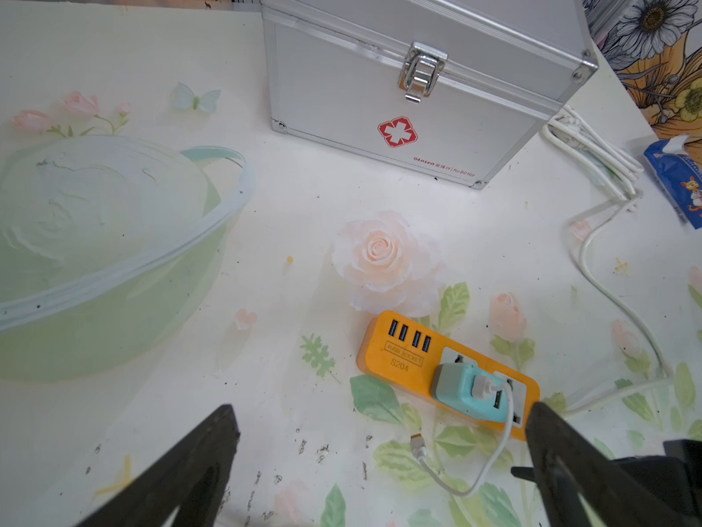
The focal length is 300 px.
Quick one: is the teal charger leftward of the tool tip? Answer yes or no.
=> no
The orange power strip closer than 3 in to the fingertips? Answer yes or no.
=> no
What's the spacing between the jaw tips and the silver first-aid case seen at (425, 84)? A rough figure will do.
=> approximately 9 in
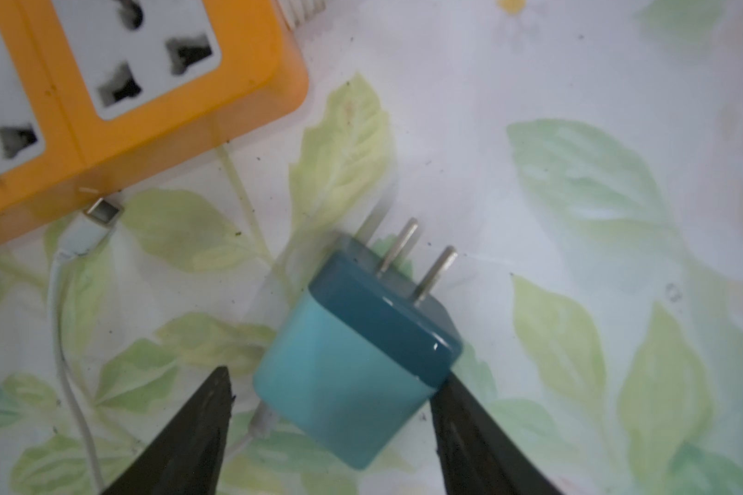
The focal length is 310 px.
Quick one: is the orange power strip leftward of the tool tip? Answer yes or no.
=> yes
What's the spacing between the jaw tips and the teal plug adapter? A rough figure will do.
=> approximately 1 in
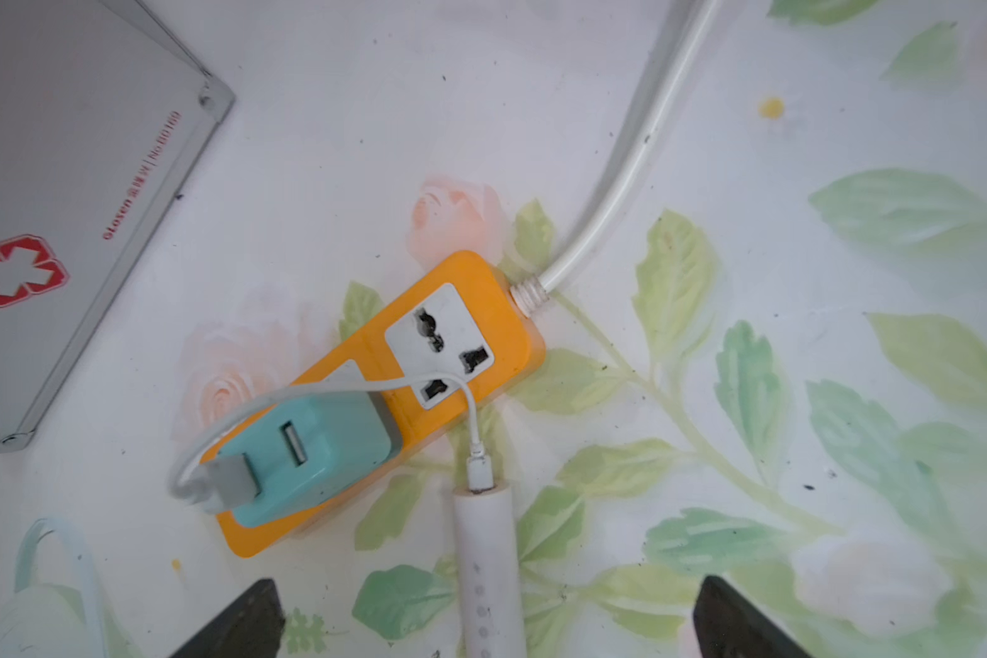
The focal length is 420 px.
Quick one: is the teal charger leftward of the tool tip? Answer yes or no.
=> yes
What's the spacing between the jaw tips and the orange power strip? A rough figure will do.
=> approximately 4 in
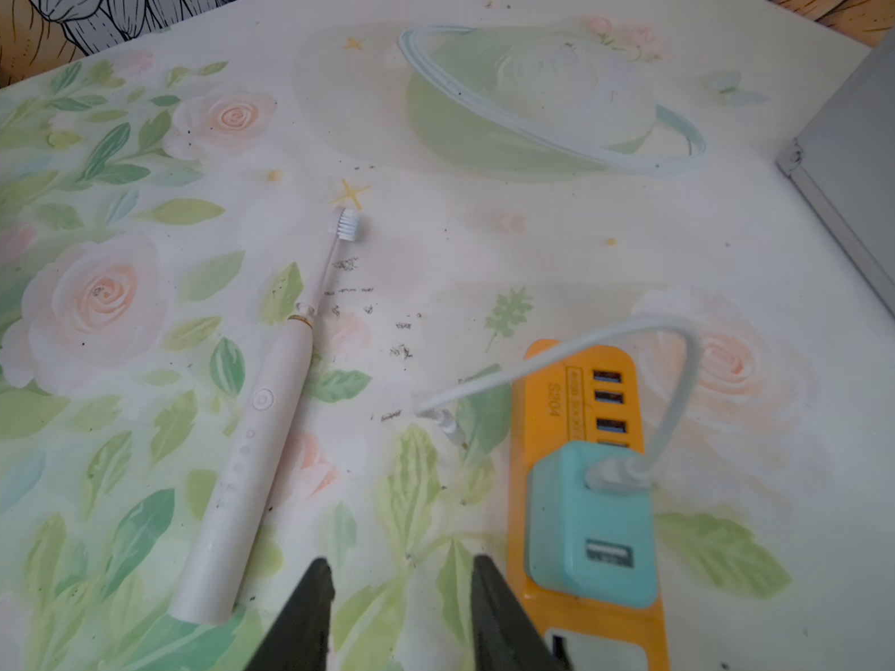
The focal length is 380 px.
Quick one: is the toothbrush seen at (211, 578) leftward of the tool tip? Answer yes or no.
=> yes
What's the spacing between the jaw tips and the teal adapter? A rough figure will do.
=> approximately 2 in
